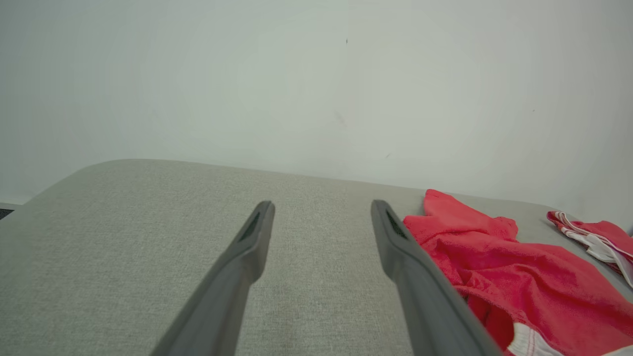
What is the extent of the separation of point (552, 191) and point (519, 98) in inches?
15.72

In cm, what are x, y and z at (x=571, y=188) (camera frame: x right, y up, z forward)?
(88.3, -6.7, 77.8)

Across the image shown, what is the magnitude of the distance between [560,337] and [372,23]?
564 mm

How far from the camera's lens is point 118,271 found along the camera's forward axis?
20.6cm

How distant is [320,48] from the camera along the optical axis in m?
0.521

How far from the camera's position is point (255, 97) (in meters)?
0.553

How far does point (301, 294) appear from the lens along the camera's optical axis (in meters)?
0.212

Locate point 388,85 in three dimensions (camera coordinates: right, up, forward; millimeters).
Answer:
(178, 197, 569)

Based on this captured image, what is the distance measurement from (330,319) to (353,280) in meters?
0.046

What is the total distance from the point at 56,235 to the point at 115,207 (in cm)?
5.9

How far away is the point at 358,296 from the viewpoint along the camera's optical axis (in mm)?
216

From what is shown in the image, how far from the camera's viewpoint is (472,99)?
60.3 cm

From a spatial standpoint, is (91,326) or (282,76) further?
(282,76)

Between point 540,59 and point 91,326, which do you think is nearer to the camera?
point 91,326

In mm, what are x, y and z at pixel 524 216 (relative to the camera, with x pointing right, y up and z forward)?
(408, -91, 451)

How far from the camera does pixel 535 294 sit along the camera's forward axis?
0.226 m

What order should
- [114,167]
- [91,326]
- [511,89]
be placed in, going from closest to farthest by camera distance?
[91,326], [114,167], [511,89]

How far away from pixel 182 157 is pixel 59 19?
1.195 ft

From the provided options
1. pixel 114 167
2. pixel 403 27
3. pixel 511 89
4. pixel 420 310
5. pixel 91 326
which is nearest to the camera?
pixel 420 310

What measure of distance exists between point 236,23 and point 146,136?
339mm

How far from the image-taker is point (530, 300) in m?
0.223

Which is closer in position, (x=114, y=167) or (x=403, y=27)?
(x=114, y=167)

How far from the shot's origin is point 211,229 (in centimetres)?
26.9
